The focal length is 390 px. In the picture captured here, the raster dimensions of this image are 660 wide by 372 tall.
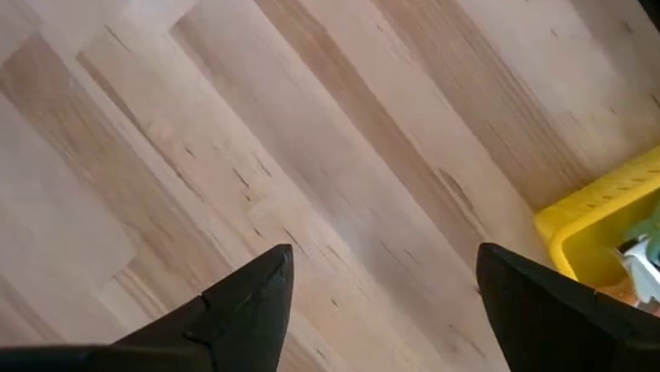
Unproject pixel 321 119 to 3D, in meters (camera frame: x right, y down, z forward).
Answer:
(-0.004, -0.034, 0.201)

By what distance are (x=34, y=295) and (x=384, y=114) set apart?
227 mm

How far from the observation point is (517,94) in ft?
0.618

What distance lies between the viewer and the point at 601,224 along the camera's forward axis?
0.192 meters

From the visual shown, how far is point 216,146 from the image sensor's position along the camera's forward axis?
0.685 ft

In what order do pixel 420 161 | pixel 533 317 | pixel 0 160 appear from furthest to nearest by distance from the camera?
1. pixel 0 160
2. pixel 420 161
3. pixel 533 317

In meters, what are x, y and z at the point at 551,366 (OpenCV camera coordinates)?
(0.043, 0.035, 0.071)

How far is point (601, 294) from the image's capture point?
7.1cm

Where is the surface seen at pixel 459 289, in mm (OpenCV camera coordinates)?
(71, 57, 209)

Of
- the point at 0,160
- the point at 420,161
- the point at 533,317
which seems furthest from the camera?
the point at 0,160

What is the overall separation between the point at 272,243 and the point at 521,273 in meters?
0.152

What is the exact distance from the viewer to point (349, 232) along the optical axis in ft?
0.687

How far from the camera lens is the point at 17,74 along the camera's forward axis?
0.699 feet

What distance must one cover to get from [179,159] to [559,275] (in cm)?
18.7

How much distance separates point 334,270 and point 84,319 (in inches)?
5.96

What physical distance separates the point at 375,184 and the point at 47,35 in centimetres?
18.5

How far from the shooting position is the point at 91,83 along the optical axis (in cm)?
21.0

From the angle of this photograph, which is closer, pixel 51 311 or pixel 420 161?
pixel 420 161

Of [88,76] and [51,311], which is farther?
[51,311]

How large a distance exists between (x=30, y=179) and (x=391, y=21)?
212 millimetres

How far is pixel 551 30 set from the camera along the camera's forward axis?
18.2cm

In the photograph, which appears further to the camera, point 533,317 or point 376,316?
point 376,316

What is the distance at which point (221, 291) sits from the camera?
0.077 meters
